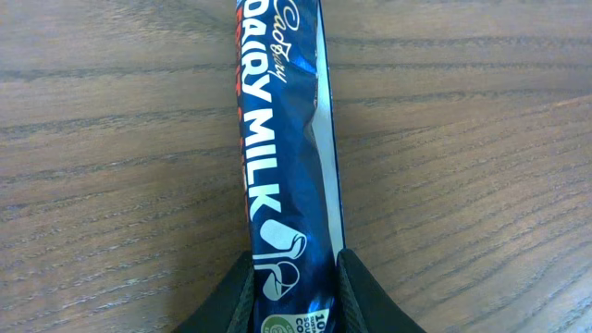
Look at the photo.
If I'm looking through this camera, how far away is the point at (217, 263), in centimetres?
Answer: 10.0 cm
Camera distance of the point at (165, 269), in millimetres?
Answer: 98 mm
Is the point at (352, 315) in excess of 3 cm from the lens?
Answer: yes
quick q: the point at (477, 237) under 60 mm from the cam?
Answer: no
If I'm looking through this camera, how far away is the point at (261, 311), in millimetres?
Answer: 76 mm
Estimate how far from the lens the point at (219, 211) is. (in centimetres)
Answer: 10.5 cm
